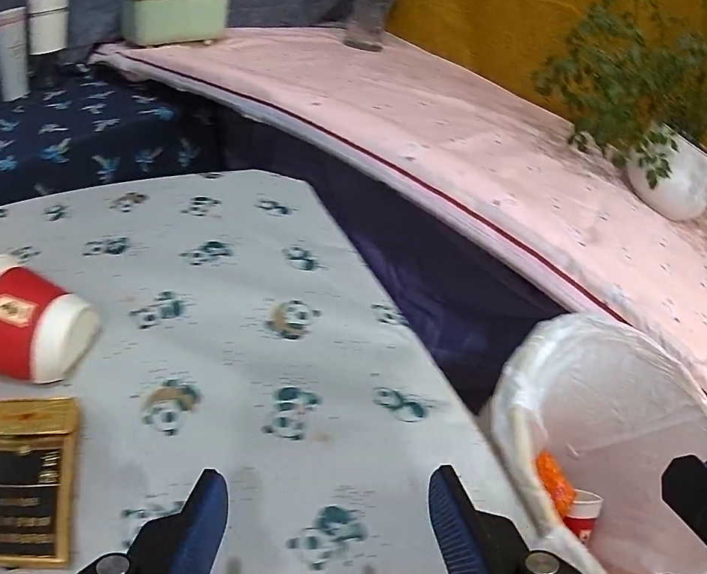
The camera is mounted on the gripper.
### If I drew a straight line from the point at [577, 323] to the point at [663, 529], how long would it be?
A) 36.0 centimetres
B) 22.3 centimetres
B

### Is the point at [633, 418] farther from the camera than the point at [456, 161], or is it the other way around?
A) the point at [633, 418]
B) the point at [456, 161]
B

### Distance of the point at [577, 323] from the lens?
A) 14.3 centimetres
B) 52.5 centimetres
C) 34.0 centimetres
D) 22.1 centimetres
C

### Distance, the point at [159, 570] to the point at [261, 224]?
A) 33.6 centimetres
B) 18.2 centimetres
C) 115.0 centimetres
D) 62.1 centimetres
A

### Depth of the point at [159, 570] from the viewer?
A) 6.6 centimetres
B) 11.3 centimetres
A

